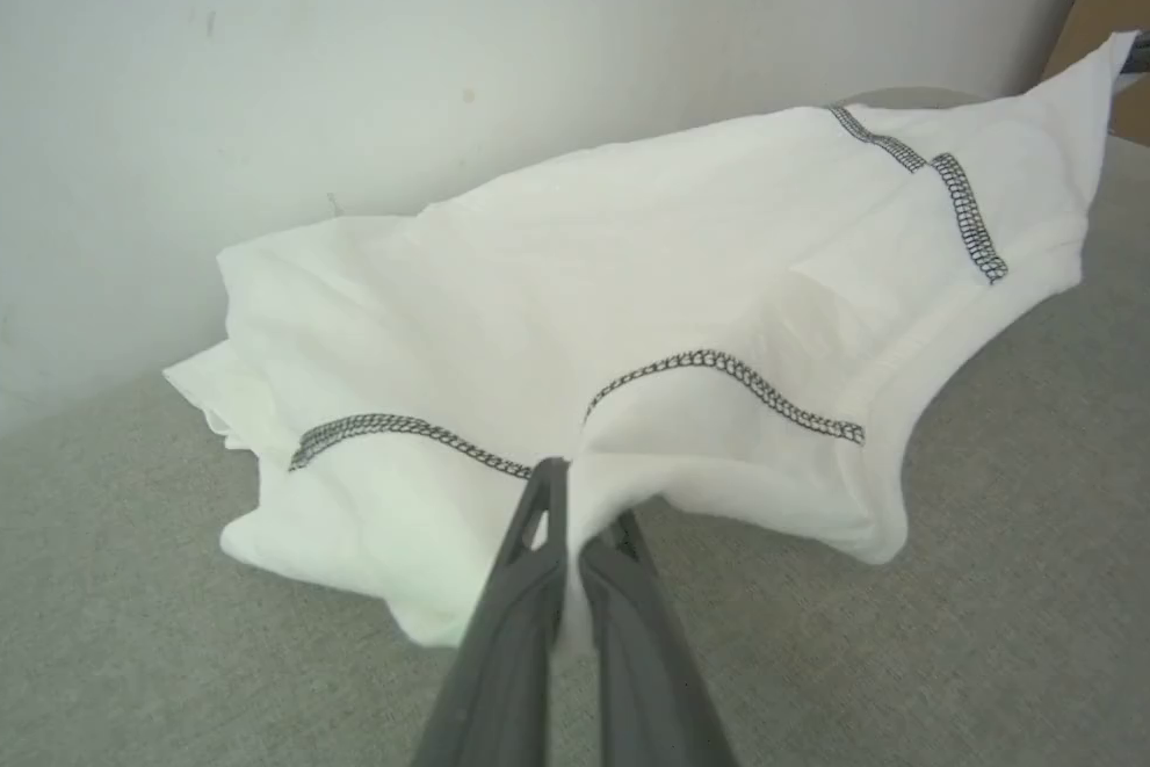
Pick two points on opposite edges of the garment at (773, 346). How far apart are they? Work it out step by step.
Actual span ≈ 30.0 cm
Edges: (260, 458), (1077, 281)
Apparent span = √((1077 − 260)² + (458 − 281)²) = 836 px
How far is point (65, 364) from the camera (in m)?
0.383
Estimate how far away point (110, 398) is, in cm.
28.0
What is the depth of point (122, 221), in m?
0.352
